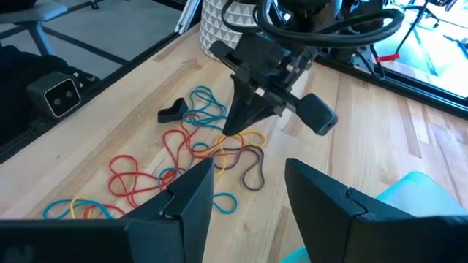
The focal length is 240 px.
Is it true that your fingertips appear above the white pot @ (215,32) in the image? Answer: No.
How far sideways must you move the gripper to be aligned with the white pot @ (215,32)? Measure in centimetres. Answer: 4.5 cm left.
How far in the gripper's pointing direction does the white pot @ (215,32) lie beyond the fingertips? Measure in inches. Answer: About 15.7 in.
